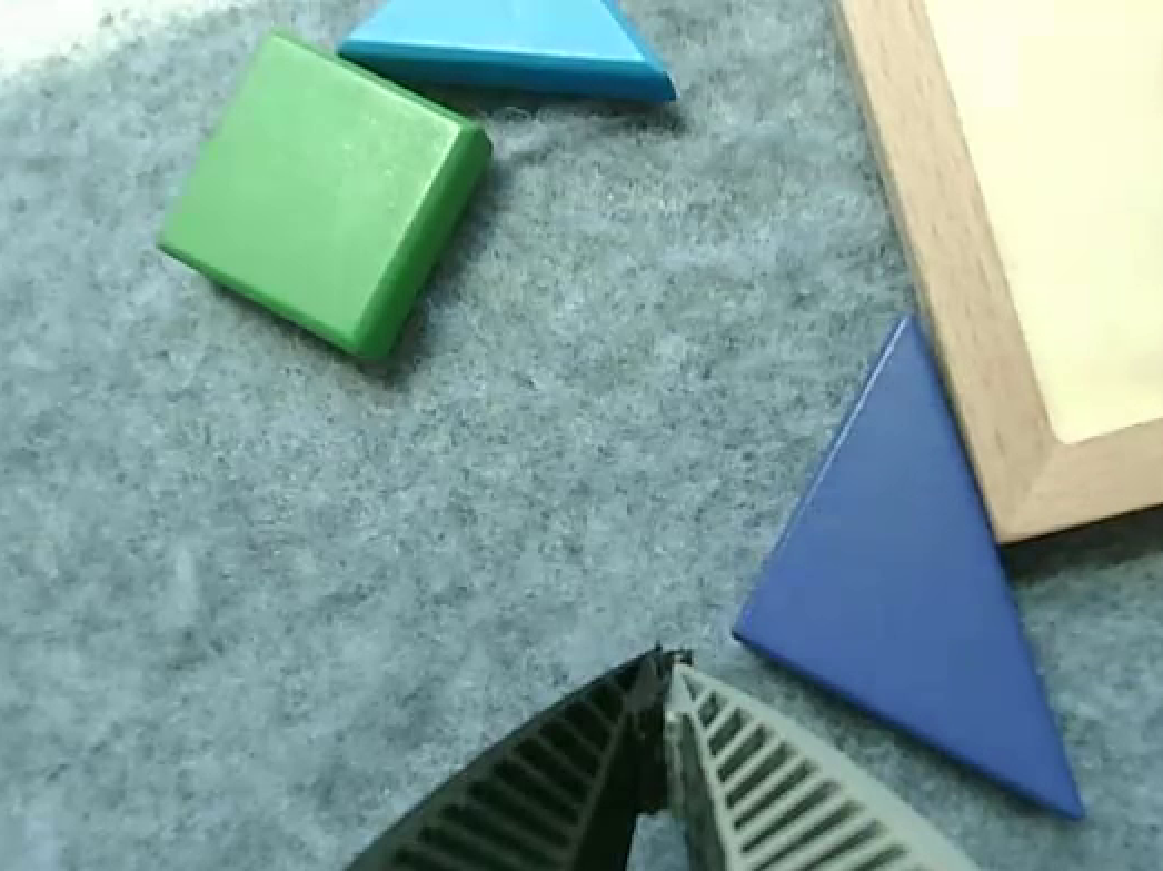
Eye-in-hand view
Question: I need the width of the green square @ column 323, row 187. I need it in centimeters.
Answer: 3.5 cm.

